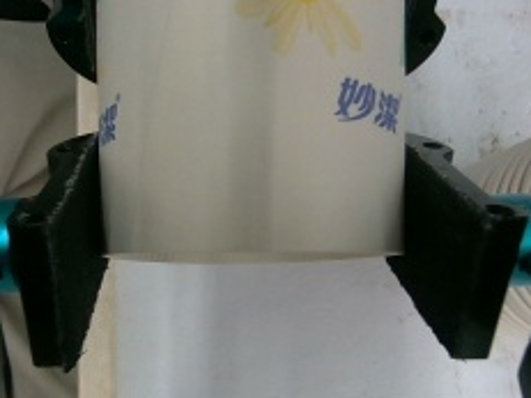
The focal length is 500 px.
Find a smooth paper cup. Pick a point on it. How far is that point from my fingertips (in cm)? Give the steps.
Where the fingertips would meet: at (243, 224), depth: about 11.2 cm
Smooth paper cup: at (249, 72), depth: about 6.8 cm
Ahead = object depth - fingertip depth = 6.8 - 11.2 = -4.4 cm
Right of the fingertips: about -0.3 cm
Down from the fingertips: about -2.3 cm
Total distance = sqrt(ahead^2 + right^2 + down^2) = sqrt((-4.4)^2 + (-0.3)^2 + (-2.3)^2) = 5.0 cm
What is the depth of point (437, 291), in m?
0.079
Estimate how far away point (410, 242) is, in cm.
8.7
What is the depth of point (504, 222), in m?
0.065
